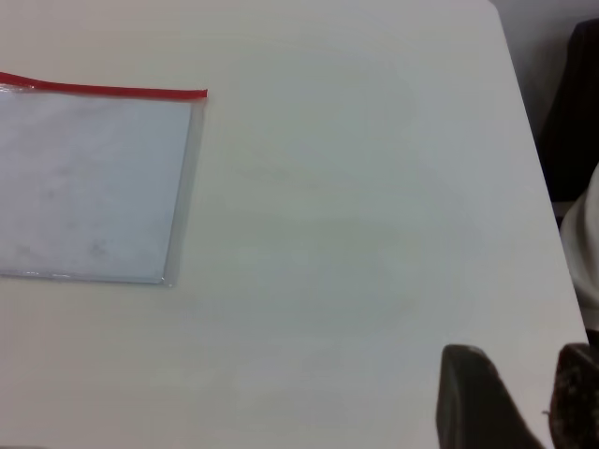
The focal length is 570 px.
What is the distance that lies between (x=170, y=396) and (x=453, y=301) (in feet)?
0.84

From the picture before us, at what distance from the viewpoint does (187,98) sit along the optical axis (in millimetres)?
627

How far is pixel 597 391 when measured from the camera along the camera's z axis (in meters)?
0.11

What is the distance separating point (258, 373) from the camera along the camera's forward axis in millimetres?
470

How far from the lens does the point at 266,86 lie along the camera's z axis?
643mm

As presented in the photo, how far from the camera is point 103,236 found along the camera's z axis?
1.739 ft

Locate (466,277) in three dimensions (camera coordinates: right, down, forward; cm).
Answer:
(15.9, 4.4, 52.7)

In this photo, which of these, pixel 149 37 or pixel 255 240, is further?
pixel 149 37

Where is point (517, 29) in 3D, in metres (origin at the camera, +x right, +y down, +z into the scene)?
(0.319, -0.287, 0.824)

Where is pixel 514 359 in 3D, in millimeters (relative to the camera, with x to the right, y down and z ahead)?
(186, 111, 487)

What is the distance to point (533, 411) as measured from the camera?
1.524ft

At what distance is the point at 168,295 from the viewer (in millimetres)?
503

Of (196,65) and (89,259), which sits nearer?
(89,259)

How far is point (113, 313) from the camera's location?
0.49 metres

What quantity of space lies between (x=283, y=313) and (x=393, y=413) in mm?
123

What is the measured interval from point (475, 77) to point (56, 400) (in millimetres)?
550

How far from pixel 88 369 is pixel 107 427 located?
0.166 feet

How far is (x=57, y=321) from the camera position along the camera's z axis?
48.5 cm

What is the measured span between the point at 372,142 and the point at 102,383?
0.35 metres

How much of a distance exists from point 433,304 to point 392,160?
0.542ft
